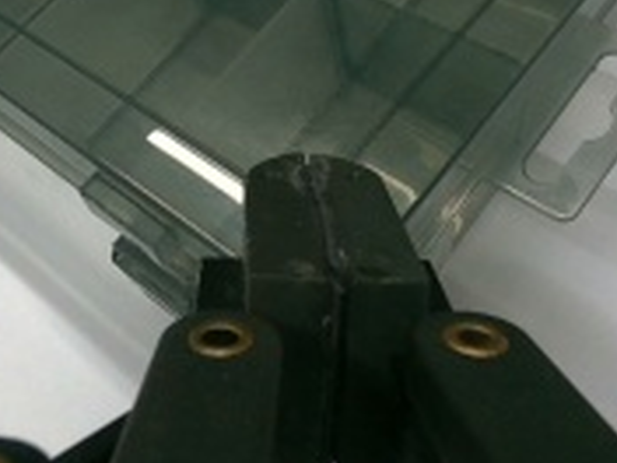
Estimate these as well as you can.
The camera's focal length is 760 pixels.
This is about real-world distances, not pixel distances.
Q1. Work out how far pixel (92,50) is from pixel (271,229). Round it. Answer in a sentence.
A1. A straight line from pixel (92,50) to pixel (271,229) would be 12 cm long.

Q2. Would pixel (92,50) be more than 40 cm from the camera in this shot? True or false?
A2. False.

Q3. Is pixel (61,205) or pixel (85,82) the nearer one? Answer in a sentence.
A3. Pixel (61,205) and pixel (85,82) differ in depth, and the closer of them is pixel (85,82).

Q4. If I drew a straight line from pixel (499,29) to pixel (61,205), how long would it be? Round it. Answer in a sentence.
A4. Taking depth into account, pixel (499,29) and pixel (61,205) are 12 cm apart.

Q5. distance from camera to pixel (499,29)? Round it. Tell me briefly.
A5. Pixel (499,29) appears at a camera distance of 15 cm.

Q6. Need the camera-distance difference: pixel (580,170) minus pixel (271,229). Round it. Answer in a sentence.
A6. Compared with pixel (271,229), pixel (580,170) is farther from the lens by 5 cm.

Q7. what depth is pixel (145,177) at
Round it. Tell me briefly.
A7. The distance between the lens and pixel (145,177) is 14 cm.

